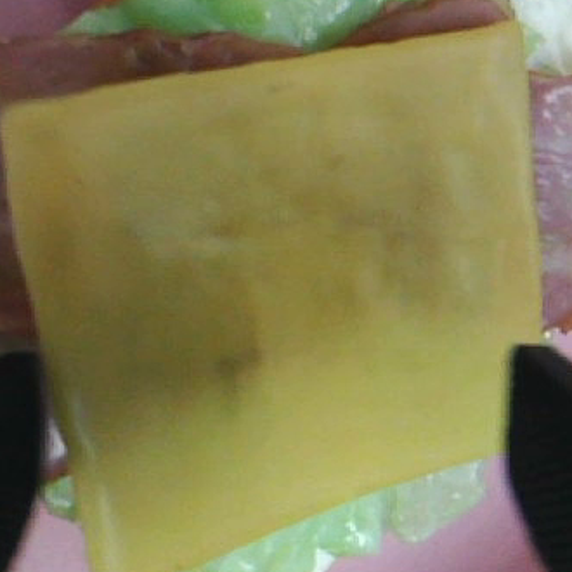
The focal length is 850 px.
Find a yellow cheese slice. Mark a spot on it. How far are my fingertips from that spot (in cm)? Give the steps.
Where the fingertips would meet: at (271, 410), depth: about 12.1 cm
Yellow cheese slice: at (276, 311), depth: about 12.8 cm
Ahead = object depth - fingertip depth = 12.8 - 12.1 = 0.7 cm
Right of the fingertips: about 0.1 cm
Down from the fingertips: about -1.3 cm
Distance = sqrt(ahead^2 + right^2 + down^2) = sqrt(0.7^2 + 0.1^2 + (-1.3)^2) = 1.5 cm
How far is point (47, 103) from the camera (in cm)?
11.3
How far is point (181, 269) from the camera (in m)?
0.121
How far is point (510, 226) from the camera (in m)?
0.144
